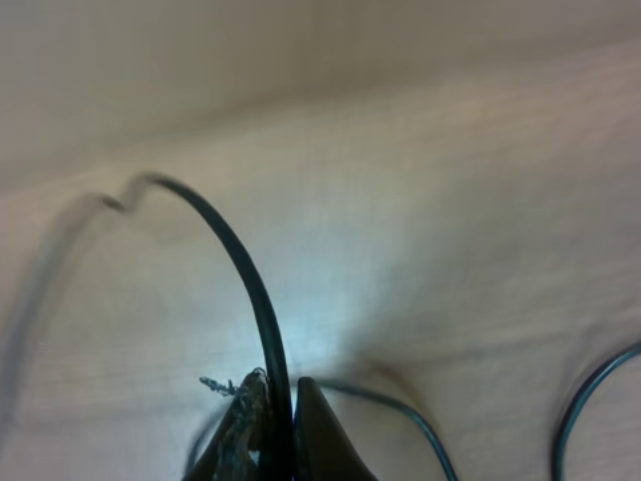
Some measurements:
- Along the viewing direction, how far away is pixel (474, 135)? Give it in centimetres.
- I'd say 27.4 centimetres.
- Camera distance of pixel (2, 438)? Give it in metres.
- Roughly 0.246 metres from the viewpoint.
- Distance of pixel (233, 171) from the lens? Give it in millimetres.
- Roughly 278 millimetres.
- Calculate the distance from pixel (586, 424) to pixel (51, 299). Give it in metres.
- That's roughly 0.316 metres.
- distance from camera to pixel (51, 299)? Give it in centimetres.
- 26.5 centimetres from the camera.
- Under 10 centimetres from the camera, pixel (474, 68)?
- No.
